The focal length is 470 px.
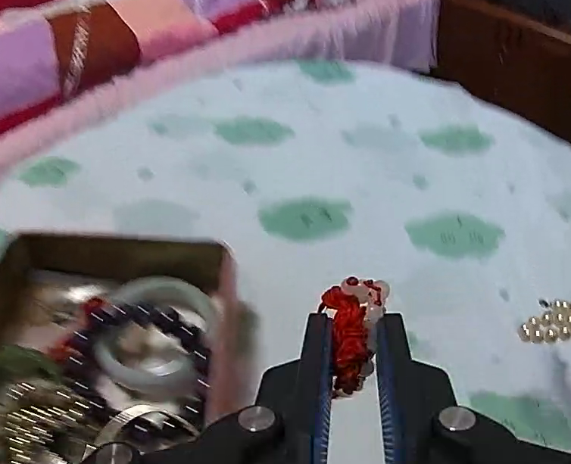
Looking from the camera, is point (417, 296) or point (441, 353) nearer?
point (441, 353)

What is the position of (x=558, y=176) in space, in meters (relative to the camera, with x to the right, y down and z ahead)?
(0.238, -0.047, 0.356)

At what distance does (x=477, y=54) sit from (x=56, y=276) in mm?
1464

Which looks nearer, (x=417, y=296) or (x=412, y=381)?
(x=412, y=381)

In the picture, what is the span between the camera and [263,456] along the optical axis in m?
0.076

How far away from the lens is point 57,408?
7.77 inches

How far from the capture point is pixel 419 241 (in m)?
0.315

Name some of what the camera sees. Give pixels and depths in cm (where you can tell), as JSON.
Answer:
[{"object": "open tin box", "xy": [225, 262], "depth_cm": 24.6}, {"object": "pale jade bangle", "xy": [160, 353]}, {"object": "red knotted charm", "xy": [350, 343], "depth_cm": 11.6}]

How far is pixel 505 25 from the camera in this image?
4.056ft

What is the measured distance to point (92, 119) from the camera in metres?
0.786

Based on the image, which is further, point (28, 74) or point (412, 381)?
point (28, 74)

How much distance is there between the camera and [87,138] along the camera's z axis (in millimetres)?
412

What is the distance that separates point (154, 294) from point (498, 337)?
20.7 cm

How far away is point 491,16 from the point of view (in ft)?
4.119

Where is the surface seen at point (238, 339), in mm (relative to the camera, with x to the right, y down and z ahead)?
(-28, 62, 265)

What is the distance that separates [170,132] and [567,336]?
363 millimetres

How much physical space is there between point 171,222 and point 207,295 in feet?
0.291

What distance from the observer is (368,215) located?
0.336 m
